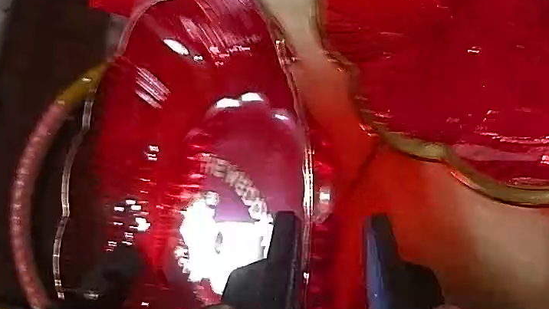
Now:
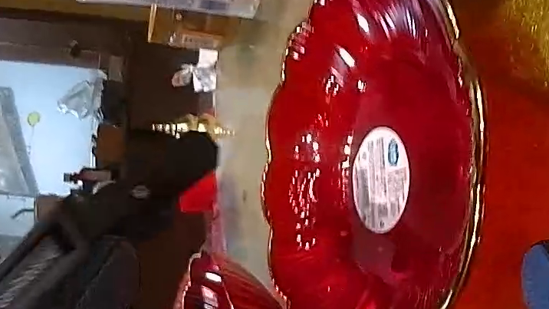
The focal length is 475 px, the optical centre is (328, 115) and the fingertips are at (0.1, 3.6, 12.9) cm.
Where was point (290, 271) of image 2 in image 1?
[366, 18]
